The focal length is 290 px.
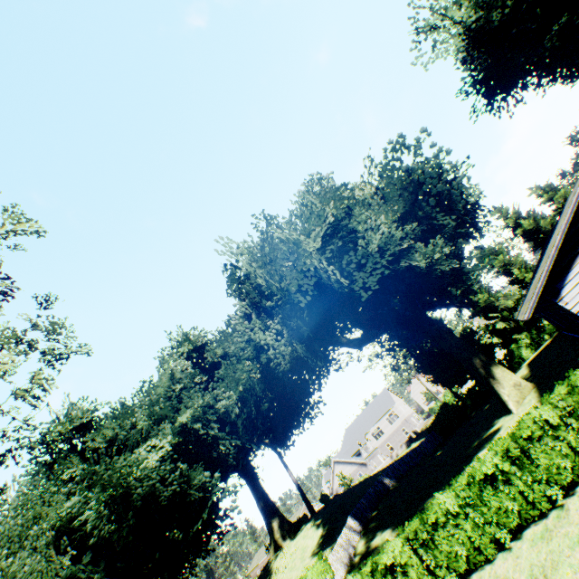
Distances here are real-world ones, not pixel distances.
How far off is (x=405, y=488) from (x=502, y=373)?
12.7 meters

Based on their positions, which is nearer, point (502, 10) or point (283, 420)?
point (502, 10)

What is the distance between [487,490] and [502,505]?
0.53 meters

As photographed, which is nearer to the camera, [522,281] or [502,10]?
[502,10]

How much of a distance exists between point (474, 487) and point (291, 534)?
112ft

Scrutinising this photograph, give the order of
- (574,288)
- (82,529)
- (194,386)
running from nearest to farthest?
(574,288) → (82,529) → (194,386)

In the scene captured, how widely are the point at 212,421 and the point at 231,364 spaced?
20.5ft

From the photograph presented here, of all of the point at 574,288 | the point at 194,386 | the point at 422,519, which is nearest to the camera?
the point at 422,519

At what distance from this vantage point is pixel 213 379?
40.6 m

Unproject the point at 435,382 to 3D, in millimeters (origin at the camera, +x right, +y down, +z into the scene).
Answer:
(23137, 14684, 45844)

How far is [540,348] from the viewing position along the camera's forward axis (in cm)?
3012

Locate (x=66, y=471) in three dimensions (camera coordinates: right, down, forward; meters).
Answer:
(-19.72, 16.12, 25.59)

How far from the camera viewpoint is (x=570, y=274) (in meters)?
11.9

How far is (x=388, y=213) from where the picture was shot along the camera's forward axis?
18.2 metres

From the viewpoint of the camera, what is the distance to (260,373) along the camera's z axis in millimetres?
32281

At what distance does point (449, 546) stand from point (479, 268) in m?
22.8

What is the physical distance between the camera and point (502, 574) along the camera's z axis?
7727 millimetres

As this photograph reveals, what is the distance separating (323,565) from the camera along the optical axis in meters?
17.1

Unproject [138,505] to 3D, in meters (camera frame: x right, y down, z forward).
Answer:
(-10.61, 15.20, 20.39)

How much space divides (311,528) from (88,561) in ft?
68.5

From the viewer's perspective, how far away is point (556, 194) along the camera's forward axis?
34719 millimetres

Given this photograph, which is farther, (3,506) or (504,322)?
(504,322)

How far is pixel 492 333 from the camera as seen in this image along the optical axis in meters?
34.9
